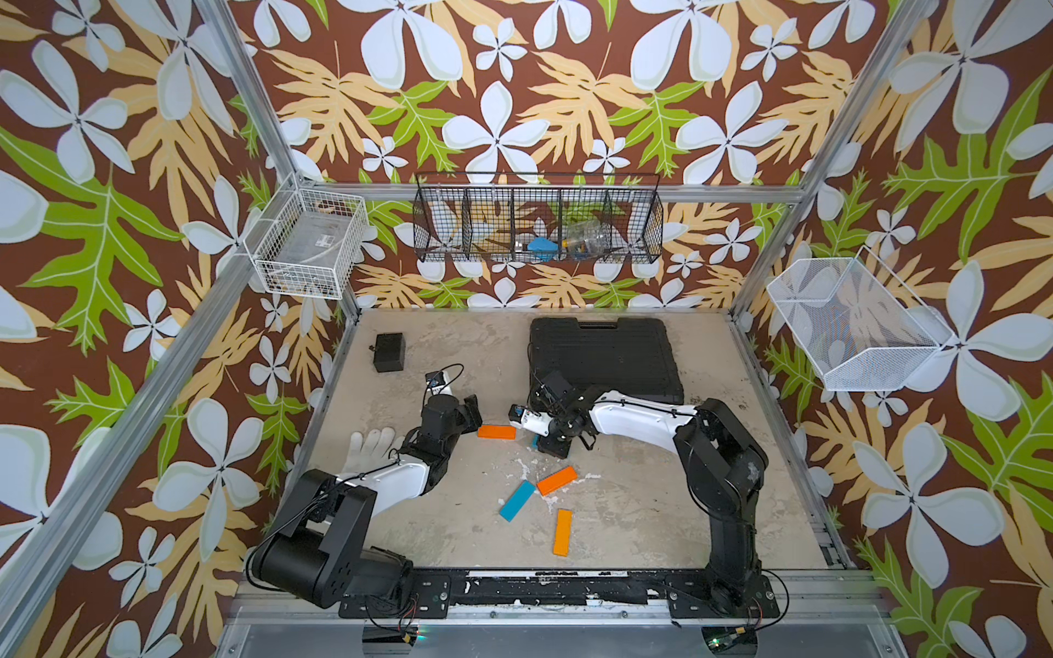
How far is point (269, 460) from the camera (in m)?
0.86
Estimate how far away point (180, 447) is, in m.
0.63
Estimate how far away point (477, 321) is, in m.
1.22
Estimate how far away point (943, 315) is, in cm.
64.1
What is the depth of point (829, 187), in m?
0.91
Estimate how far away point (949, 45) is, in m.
0.65
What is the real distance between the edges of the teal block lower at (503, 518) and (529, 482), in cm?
9.2
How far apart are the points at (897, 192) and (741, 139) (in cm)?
30.5
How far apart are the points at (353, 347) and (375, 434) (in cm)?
32.2
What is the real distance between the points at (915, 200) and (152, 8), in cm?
125.8
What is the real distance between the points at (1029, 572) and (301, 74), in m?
1.39
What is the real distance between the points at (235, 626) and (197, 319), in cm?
55.4
